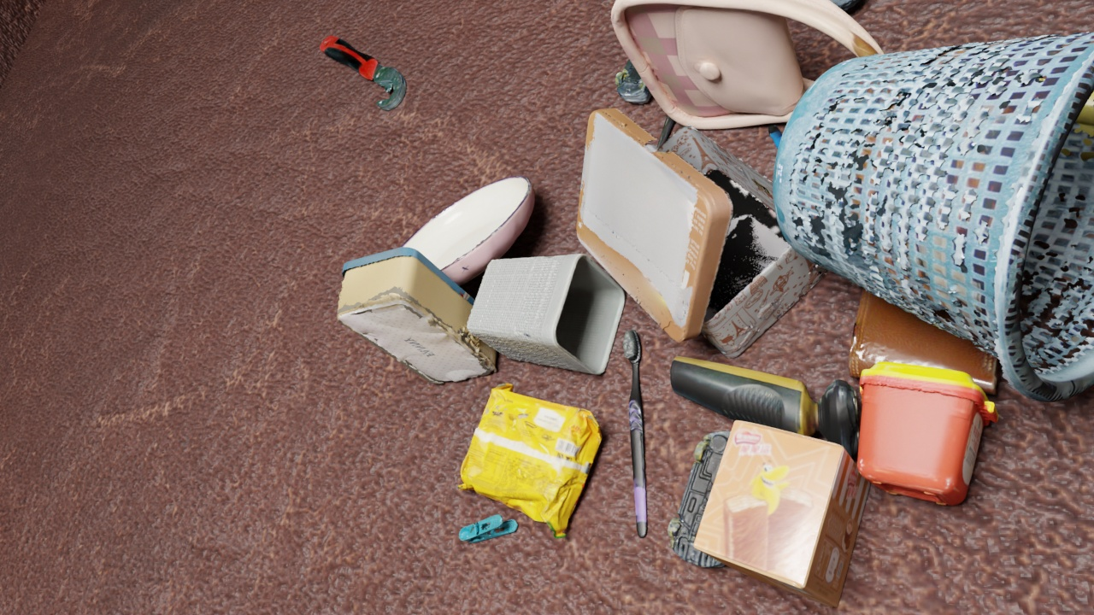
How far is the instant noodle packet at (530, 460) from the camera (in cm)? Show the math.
Opposite edges: (577, 407), (532, 519)
Physical span across the view ≈ 10.8 cm
Span in the image = √((577 − 532)² + (519 − 407)²) = 121 px
Focal length ≈ 780 px
Distance = focal length × physical span ÷ span in the image = 780 × 10.8 ÷ 121 = 69.6 cm
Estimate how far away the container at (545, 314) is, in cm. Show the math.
Opposite edges: (470, 313), (622, 313)
Physical span across the view ≈ 14.4 cm
Span in the image = 622 − 470 = 152 px
Distance = focal length × physical span ÷ span in the image = 780 × 14.4 ÷ 152 = 73.9 cm
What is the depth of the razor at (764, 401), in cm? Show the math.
Opposite edges: (671, 364), (859, 424)
Physical span across the view ≈ 15.7 cm
Span in the image = √((859 − 671)² + (424 − 364)²) = 197 px
Distance = focal length × physical span ÷ span in the image = 780 × 15.7 ÷ 197 = 62.2 cm
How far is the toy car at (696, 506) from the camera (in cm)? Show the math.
Opposite edges: (708, 433), (703, 567)
Physical span across the view ≈ 10.4 cm
Span in the image = √((708 − 703)² + (567 − 433)²) = 134 px
Distance = focal length × physical span ÷ span in the image = 780 × 10.4 ÷ 134 = 60.5 cm
